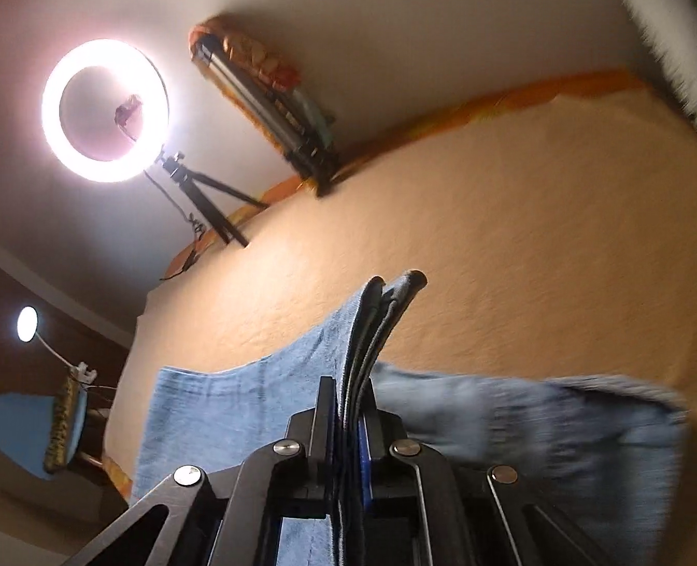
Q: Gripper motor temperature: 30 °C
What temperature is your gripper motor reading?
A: My gripper motor is reading 30 °C.
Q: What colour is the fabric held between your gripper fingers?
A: Blue
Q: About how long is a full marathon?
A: About 42 kilometres
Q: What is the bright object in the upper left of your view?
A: It is a lit ring light.
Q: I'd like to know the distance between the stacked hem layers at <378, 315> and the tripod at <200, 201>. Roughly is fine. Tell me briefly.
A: Around 0.46 m.
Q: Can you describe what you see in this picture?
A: My black gripper is pinching folded blue denim above a tan-covered surface, with a lit ring light and tripods in the background.
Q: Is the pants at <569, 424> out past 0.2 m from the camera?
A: no
